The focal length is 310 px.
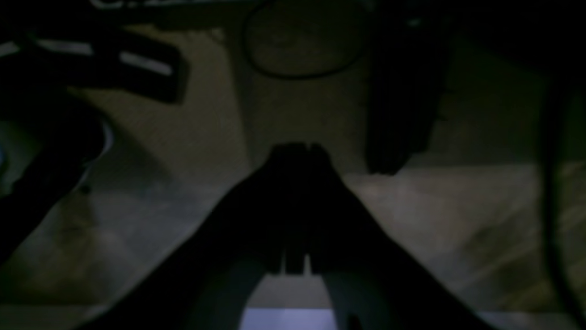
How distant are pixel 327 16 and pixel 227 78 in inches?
9.39

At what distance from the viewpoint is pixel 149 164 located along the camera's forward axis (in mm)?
808

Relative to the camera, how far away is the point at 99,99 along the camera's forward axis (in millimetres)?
711

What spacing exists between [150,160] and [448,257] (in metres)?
0.929

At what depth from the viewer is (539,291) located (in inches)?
40.80

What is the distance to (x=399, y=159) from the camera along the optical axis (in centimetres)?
71.8

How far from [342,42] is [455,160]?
40.6 cm

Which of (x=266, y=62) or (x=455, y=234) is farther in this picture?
(x=455, y=234)

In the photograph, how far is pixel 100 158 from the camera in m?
0.779

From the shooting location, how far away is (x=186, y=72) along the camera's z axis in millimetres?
669

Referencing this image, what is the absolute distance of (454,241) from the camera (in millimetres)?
923

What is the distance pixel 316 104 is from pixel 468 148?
0.386 metres

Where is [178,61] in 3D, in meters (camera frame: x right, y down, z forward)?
(-0.233, -0.210, 0.641)

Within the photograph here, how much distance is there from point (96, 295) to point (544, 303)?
168.0 cm

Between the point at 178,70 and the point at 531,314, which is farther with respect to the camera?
the point at 531,314

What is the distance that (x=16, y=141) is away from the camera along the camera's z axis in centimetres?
78.3

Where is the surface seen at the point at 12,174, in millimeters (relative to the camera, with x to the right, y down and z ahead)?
(-784, 25, 844)

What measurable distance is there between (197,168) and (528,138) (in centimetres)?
81.0

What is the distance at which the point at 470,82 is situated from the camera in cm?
65.8

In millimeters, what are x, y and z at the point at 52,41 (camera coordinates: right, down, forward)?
(-454, -233, 587)
